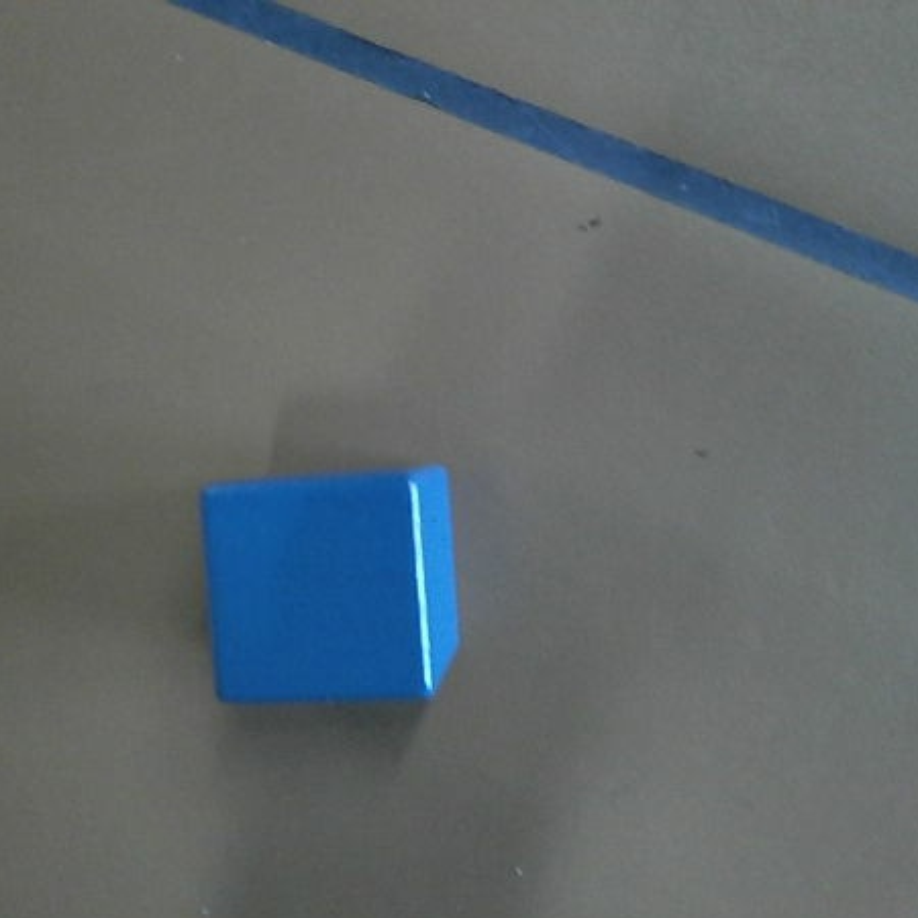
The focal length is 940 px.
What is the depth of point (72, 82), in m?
0.261
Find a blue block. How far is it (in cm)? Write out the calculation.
Position in the image: (329, 570)
Edge pixels: (323, 477), (339, 699)
Span in the image = sqrt((339 - 323)**2 + (699 - 477)**2) = 223 px
Actual span ~ 4.9 cm
Depth = focal length * actual span / span in the image = 940 * 4.9 / 223 = 20.7 cm
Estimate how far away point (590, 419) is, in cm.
24.7
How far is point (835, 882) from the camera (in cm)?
24.5
